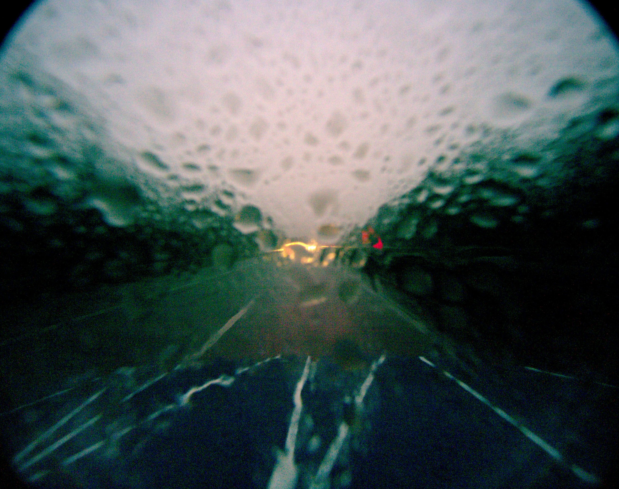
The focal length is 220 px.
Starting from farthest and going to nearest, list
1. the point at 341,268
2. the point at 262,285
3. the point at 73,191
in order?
the point at 73,191 → the point at 341,268 → the point at 262,285

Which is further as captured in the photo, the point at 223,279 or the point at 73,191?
the point at 73,191

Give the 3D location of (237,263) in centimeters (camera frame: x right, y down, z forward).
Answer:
(-797, 176, 2364)

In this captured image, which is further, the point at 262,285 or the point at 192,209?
the point at 192,209

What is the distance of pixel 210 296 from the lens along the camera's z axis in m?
7.75

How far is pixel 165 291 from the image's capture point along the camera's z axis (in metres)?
8.94

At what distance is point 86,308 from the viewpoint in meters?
6.58

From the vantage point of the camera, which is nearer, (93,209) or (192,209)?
(93,209)

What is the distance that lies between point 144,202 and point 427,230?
74.3 meters

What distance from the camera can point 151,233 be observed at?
54.5 m

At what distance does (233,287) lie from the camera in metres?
9.22

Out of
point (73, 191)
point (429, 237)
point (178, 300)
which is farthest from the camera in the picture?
point (429, 237)

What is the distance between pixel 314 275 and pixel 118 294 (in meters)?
7.91

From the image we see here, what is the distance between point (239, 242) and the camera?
41.2m

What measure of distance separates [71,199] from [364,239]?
2739 inches

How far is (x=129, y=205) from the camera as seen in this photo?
32.5 meters

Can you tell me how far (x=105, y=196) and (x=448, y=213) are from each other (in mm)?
53165

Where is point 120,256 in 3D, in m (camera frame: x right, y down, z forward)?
(-22.26, 1.12, 25.44)

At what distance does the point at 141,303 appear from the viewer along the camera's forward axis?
699 centimetres

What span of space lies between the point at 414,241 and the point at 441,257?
70442 mm

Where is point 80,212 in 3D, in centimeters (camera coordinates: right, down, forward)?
(-2397, -355, 2264)

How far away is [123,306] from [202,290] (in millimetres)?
2476

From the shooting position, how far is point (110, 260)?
77.1 feet
